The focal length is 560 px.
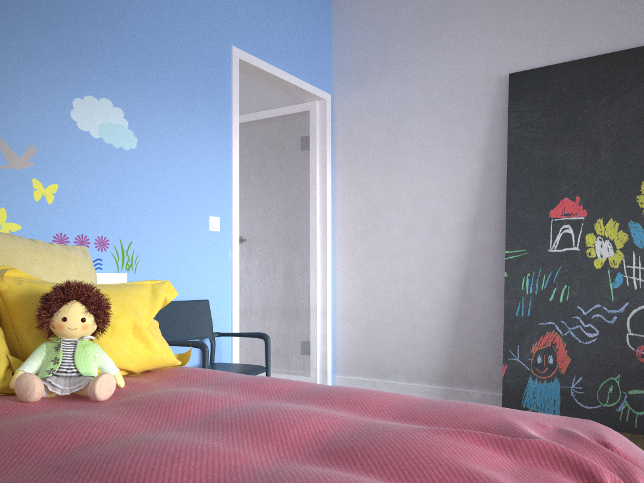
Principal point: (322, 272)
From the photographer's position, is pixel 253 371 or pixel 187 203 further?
pixel 187 203

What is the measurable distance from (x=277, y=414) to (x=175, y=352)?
5.74 ft

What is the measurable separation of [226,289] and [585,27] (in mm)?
2509

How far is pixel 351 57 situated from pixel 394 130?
67 centimetres

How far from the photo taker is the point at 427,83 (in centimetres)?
368

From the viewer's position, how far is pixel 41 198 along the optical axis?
7.48ft

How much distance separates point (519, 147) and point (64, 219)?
2.47 m

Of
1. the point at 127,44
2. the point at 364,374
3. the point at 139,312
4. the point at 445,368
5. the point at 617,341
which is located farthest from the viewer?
the point at 364,374

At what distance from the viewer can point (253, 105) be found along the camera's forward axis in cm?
454

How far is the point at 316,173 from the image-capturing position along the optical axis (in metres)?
4.03

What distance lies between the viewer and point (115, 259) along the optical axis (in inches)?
101

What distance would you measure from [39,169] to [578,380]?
279cm

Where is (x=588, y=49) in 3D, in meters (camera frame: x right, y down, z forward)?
(1.50, -1.25, 3.13)

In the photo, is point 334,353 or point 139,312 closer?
point 139,312

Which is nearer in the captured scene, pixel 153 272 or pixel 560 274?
pixel 153 272

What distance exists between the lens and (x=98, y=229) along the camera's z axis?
98.2 inches

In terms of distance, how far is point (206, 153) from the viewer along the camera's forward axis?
305 centimetres

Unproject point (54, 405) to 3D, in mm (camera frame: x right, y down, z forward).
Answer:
(-673, 335, 1401)

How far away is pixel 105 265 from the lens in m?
2.52

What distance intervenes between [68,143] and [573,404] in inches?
110

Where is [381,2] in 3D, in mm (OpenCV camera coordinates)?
(414, -1879, 3877)

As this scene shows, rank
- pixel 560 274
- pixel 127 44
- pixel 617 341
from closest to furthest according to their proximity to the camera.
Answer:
pixel 127 44 → pixel 617 341 → pixel 560 274

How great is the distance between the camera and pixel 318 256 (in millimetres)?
4037
